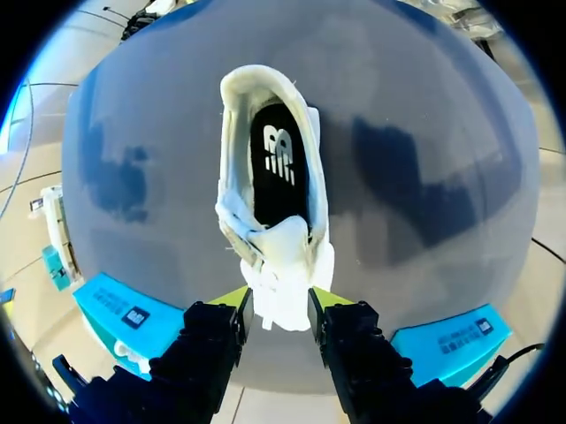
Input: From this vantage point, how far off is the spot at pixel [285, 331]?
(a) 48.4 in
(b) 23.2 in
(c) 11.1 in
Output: (c) 11.1 in
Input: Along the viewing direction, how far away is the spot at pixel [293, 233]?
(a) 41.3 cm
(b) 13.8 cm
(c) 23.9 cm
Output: (b) 13.8 cm
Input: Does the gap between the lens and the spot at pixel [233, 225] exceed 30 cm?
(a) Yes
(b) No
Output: (b) No
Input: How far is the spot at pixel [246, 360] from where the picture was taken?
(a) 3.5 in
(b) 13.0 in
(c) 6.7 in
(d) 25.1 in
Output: (b) 13.0 in
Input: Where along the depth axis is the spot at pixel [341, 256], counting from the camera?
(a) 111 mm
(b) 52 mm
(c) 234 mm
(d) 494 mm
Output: (c) 234 mm
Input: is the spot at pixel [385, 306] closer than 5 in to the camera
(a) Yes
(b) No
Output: (b) No
